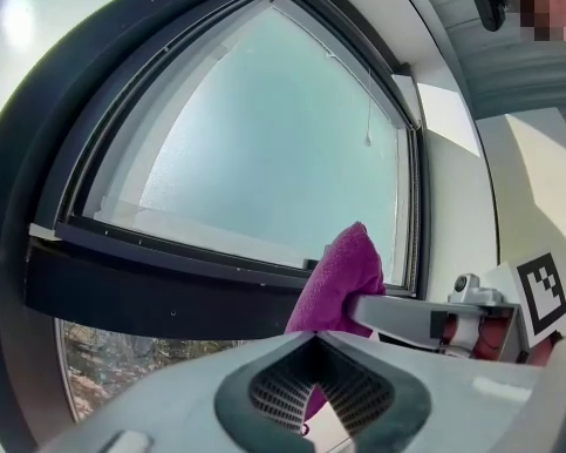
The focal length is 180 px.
Is the surface at column 295, row 90 more remote from the camera than the cloth at column 340, row 283?

Yep.

depth of the surface at column 339, row 308
(in m)

The distance from the camera to the surface at column 339, row 308 comes out to 0.118 m.

If you measured from the camera, how much farther would the surface at column 440, row 245 be than the surface at column 288, row 217? (in m)

Seen from the camera, the surface at column 440, row 245 lies further off than the surface at column 288, row 217 by about 0.170 m.

Depth comparison between the surface at column 407, row 257 and the surface at column 304, row 130: which is farther?

Comparing the surface at column 407, row 257 with the surface at column 304, row 130, the object at greater depth is the surface at column 407, row 257.

